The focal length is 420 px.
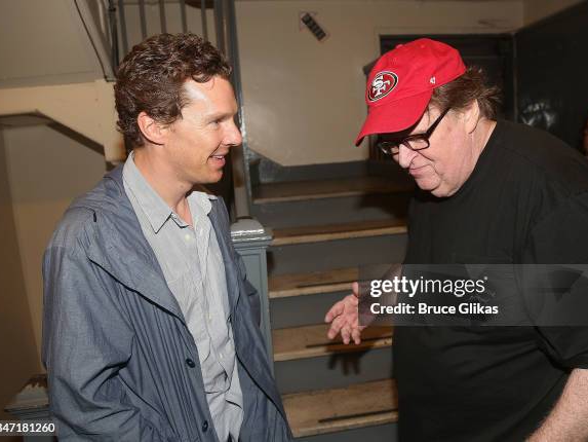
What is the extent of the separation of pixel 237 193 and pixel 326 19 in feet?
11.1

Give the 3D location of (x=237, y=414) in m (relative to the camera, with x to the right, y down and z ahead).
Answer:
(-0.19, 0.64, 1.39)

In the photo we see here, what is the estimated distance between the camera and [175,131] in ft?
3.88

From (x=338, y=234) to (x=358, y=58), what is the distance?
9.25 ft

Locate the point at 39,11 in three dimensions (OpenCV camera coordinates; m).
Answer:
(-1.38, -1.13, 2.30)

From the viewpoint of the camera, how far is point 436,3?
16.0 ft

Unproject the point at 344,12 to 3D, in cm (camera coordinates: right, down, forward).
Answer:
(57, -235, 474)

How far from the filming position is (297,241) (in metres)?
2.81

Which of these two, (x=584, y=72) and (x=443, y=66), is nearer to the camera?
(x=443, y=66)

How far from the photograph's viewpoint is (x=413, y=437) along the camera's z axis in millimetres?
1371

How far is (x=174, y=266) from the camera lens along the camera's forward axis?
120 cm

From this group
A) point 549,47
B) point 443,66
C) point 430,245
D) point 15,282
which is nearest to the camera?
point 443,66

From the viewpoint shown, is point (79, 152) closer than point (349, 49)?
Yes

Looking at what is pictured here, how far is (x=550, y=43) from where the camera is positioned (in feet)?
14.6

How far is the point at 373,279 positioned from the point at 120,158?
1.83m

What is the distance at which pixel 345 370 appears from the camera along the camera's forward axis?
2.42m

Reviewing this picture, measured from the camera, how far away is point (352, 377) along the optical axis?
244 centimetres

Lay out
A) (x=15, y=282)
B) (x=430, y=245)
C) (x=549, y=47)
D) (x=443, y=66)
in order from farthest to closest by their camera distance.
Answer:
(x=549, y=47) → (x=15, y=282) → (x=430, y=245) → (x=443, y=66)

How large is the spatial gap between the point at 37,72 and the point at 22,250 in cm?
190

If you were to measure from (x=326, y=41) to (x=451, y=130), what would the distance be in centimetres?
407

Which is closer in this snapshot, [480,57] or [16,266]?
[16,266]

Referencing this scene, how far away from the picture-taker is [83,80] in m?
2.55

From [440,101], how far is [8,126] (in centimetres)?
385
